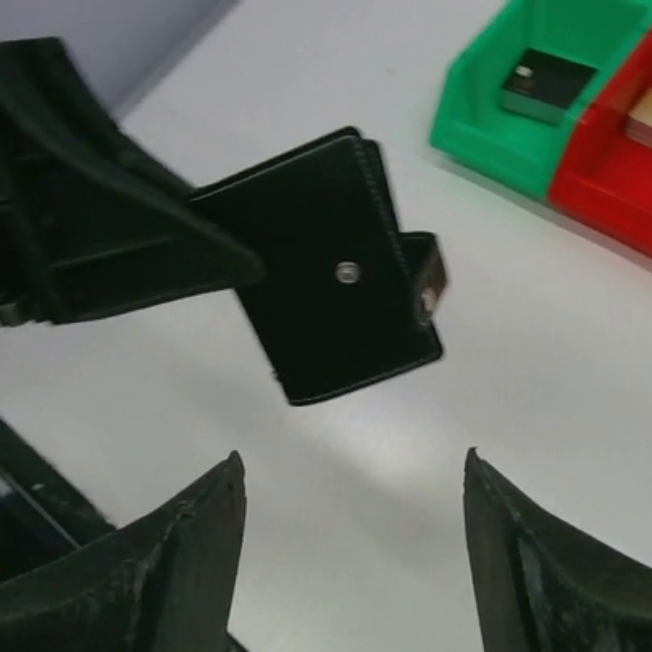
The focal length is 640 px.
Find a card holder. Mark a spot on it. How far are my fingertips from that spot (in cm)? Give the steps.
Where the fingertips would meet: at (352, 474), depth ≈ 14.9 cm
Card holder: at (336, 289), depth ≈ 25.9 cm
Ahead = object depth − fingertip depth = 25.9 − 14.9 = 11.0 cm
Right of the fingertips ≈ -1.1 cm
Down from the fingertips ≈ -6.1 cm
Distance = √(ahead² + right² + down²) = √(11.0² + (-1.1)² + (-6.1)²) = 12.6 cm
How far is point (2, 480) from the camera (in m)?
0.552
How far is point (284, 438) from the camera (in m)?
0.521
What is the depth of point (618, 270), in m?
0.525
